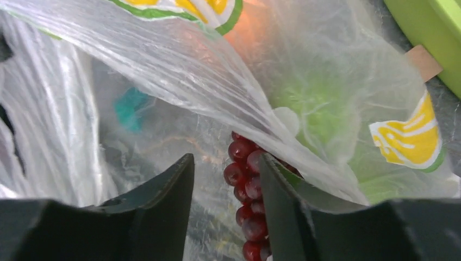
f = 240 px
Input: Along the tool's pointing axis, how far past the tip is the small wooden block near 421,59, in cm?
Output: 9.5 cm
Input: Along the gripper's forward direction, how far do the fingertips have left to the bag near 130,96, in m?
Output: 0.123 m
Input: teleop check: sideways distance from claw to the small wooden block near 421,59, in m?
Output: right 0.168 m
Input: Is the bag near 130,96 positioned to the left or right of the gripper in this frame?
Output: left
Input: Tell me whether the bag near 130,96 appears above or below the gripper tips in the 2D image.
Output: above
